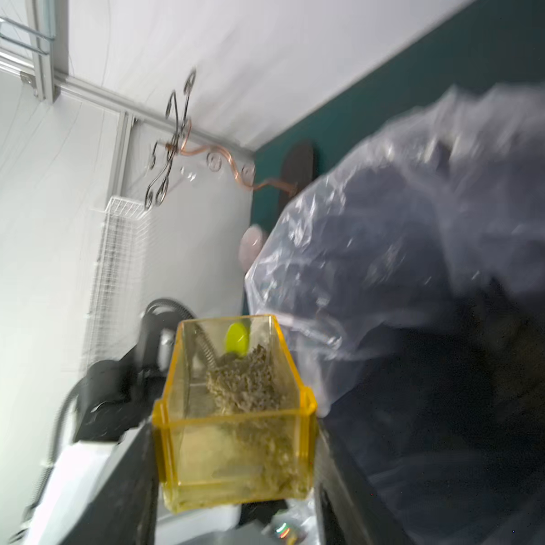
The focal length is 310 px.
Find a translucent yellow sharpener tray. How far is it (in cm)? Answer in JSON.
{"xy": [231, 457], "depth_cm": 8.7}
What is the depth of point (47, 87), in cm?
63.1
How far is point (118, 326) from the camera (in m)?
0.742
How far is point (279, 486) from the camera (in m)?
0.089
